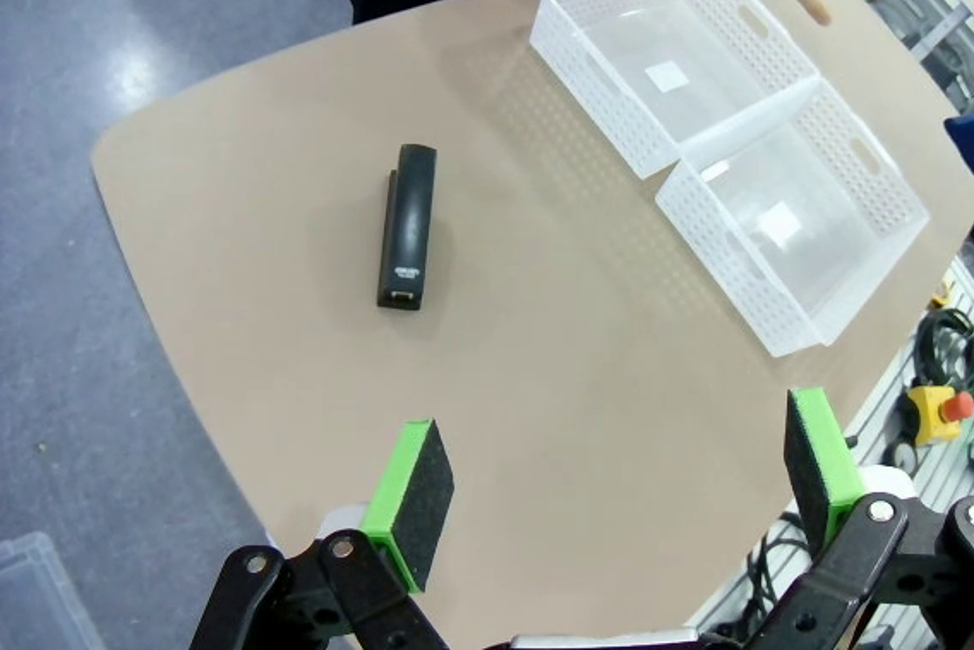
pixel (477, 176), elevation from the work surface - 0.0 centimetres
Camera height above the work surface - 43.8 centimetres
